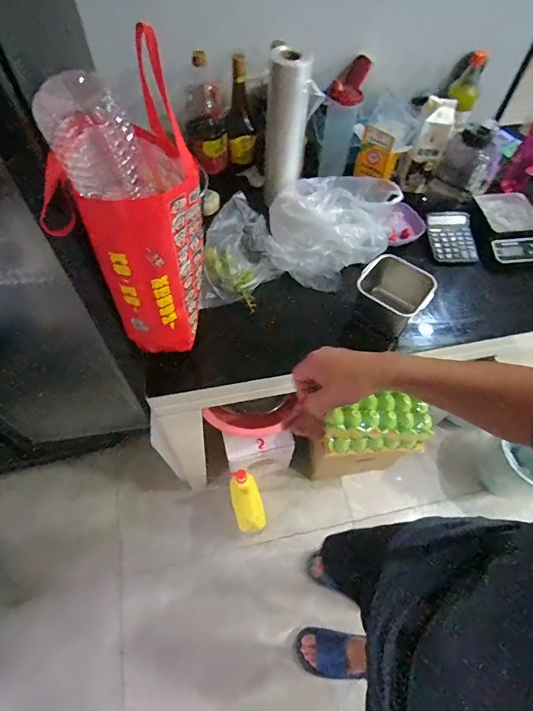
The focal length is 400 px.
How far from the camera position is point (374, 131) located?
1.023 meters

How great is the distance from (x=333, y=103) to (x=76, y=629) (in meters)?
1.885

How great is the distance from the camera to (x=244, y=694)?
1.127m

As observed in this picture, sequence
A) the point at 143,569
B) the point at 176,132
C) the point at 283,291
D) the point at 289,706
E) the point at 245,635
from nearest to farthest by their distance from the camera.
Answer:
the point at 176,132
the point at 283,291
the point at 289,706
the point at 245,635
the point at 143,569

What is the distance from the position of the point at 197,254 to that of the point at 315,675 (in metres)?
1.183

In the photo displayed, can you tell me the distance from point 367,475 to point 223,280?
0.967 m

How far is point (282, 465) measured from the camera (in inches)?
58.20

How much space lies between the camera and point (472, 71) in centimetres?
107.0

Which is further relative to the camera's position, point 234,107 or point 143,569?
point 143,569

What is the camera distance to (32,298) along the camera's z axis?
1.140 metres

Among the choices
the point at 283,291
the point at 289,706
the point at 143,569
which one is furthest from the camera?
the point at 143,569

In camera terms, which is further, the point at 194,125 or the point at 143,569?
the point at 143,569

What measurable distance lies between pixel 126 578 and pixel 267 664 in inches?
21.05

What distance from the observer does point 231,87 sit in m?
1.043

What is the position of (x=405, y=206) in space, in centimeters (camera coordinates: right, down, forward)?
(35.7, -38.3, 101.9)

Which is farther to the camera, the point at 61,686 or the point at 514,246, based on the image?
the point at 61,686

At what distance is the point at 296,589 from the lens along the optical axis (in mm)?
1306

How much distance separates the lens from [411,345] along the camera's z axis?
93.7 cm

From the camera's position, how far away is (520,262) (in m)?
0.996

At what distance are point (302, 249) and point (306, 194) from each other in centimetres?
18.3

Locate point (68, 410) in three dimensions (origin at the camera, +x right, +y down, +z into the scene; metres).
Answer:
(-0.667, 0.184, 1.333)

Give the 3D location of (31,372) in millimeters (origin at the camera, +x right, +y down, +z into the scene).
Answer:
(-742, 54, 1249)

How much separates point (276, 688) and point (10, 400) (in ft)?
3.821
